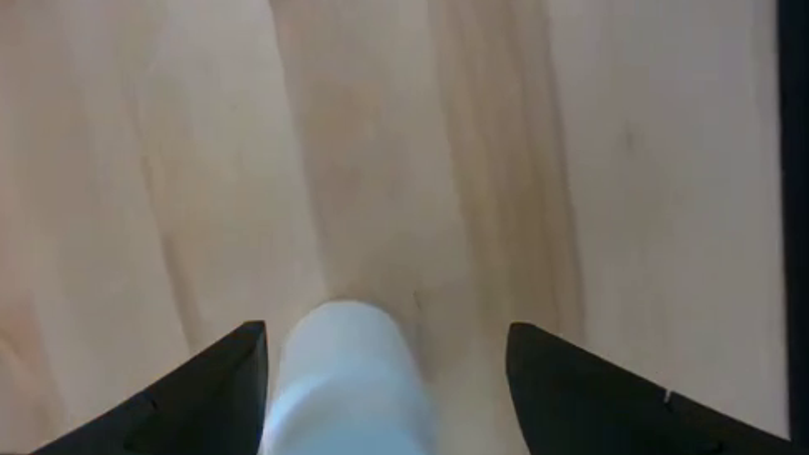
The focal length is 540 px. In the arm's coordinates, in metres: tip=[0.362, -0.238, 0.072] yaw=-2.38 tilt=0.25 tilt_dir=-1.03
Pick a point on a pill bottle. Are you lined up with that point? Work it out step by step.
Pill bottle: pixel (350, 422)
Spot straight below the gripper: (357, 281)
Offset right in the image: about -0.007 m
Offset up in the image: about -0.021 m
Image right, in the arm's axes = (cos(yaw), sin(yaw)) = (cos(-2.38), sin(-2.38)) = (-0.724, -0.690)
Image up, in the arm's axes = (-sin(yaw), cos(yaw)) = (0.690, -0.724)
Move = offset right * image right + offset up * image up = -0.007 * (-0.724, -0.690) + (-0.021) * (0.690, -0.724) = (-0.009, 0.020) m
Target = tip + move = (0.362, -0.238) + (-0.009, 0.020) = (0.353, -0.218) m
Distance to move = sqrt((-0.009)^2 + 0.020^2) = 0.022 m
Lined up (within 0.02 m)? 0.022 >= 0.02, so no
